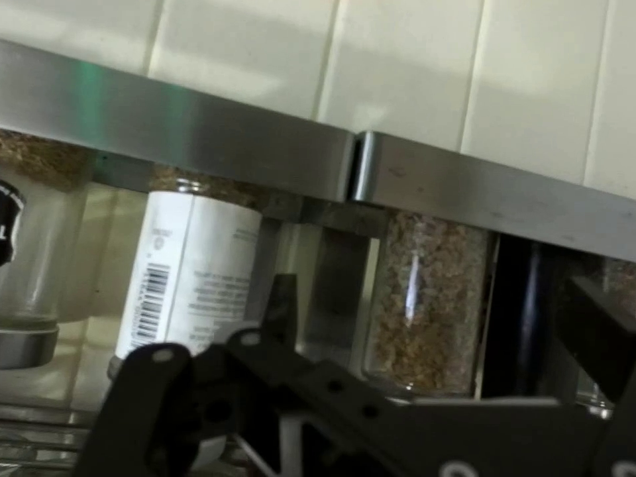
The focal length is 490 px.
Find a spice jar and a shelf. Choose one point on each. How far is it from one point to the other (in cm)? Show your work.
Spice jar: at (427, 305), depth ≈ 17.2 cm
Shelf: at (570, 212), depth ≈ 18.3 cm
Offset in the image plane ≈ 6.5 cm
Depth offset = 18.3 − 17.2 = 1.1 cm
Straight-line distance = √(offset in the image plane² + depth offset²) = √(6.5² + 1.1²) = 6.6 cm
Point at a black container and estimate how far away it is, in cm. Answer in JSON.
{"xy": [523, 324], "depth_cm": 21.2}
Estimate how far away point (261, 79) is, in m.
0.241
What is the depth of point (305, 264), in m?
0.244
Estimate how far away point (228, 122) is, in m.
0.151
